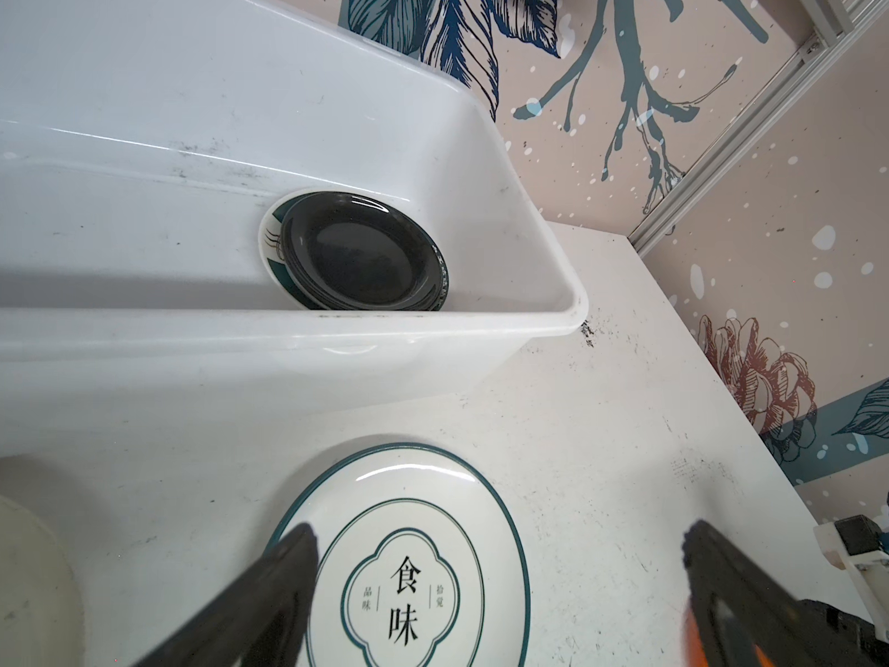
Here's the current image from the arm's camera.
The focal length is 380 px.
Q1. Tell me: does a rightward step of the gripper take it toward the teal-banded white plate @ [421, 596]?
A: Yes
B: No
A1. B

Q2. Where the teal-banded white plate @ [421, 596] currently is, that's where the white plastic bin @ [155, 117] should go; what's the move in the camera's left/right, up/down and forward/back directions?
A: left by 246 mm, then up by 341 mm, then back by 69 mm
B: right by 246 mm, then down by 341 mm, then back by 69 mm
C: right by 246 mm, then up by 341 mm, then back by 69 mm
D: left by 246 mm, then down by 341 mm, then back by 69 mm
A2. B

